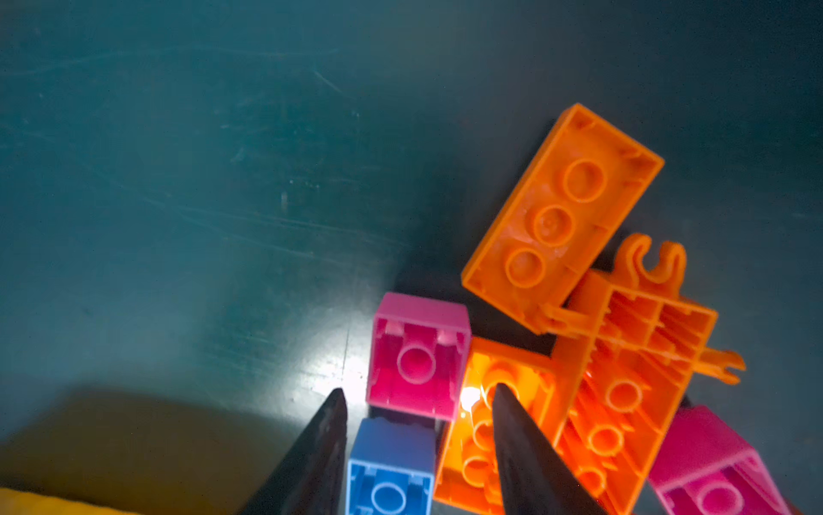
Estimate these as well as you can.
Turn the picture upside down. Is the orange brick near (x=590, y=174) now to the right or left of the blue brick near (x=390, y=485)?
left
Swiping on a touchscreen showing this image from the blue brick near (x=390, y=485) straight over to the orange brick near (x=590, y=174), would the swipe go right or left?
right
